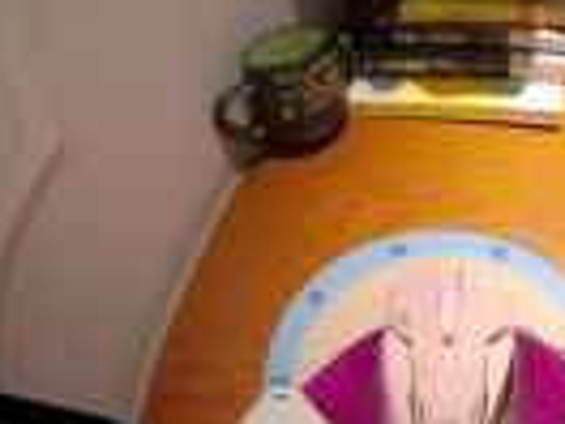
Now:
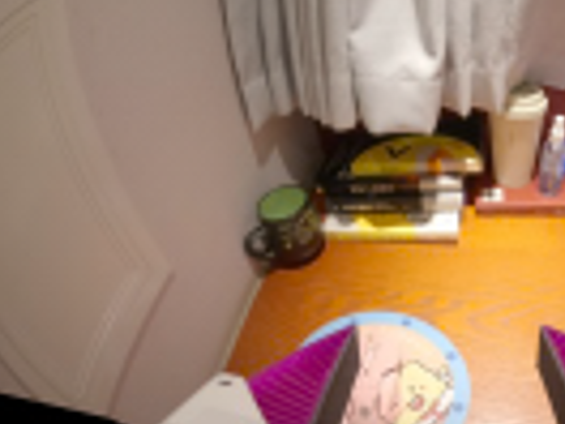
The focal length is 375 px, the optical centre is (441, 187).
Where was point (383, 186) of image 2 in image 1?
[449, 36]
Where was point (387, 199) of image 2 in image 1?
[455, 54]
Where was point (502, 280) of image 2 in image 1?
out of view
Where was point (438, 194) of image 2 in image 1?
[535, 54]
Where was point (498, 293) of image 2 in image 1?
out of view
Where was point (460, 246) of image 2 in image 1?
out of view
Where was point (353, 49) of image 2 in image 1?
out of view
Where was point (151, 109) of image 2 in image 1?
out of view
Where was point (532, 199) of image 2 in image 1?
out of view
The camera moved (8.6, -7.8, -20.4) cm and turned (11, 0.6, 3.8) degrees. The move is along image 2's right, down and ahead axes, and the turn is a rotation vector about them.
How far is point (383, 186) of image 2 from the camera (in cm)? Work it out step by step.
Match in image 1: (449, 36)
Lens distortion: too large to triangulate
Depth ≈ 57.3 cm
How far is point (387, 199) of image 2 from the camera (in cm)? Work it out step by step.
Match in image 1: (455, 54)
Lens distortion: too large to triangulate
Depth ≈ 56.9 cm
